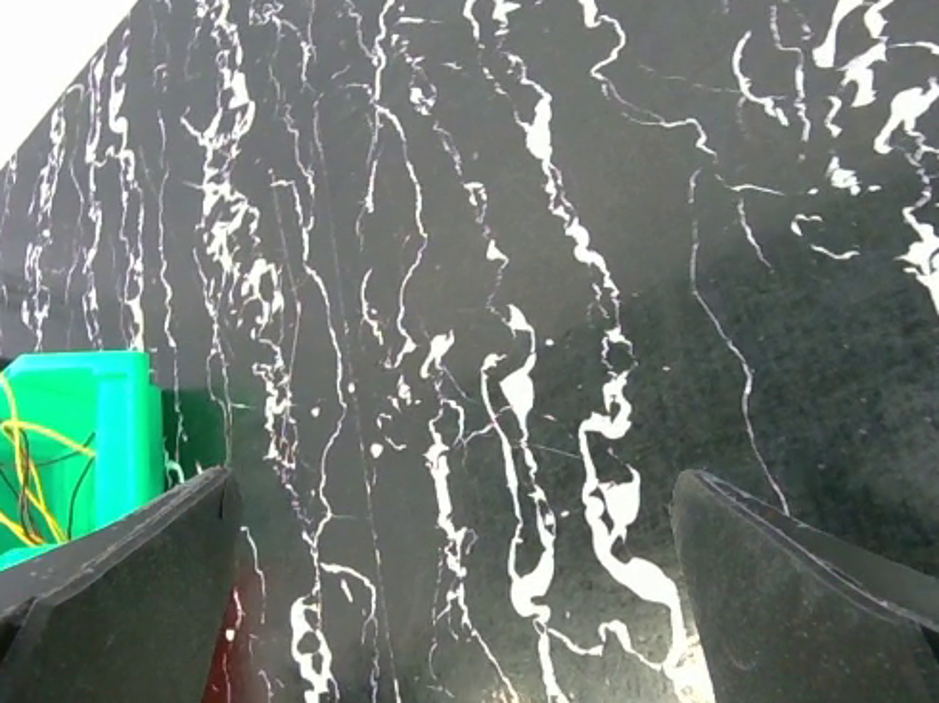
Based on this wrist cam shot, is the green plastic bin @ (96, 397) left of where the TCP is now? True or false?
true
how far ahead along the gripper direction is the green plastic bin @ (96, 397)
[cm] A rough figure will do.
20 cm from the fingertips.
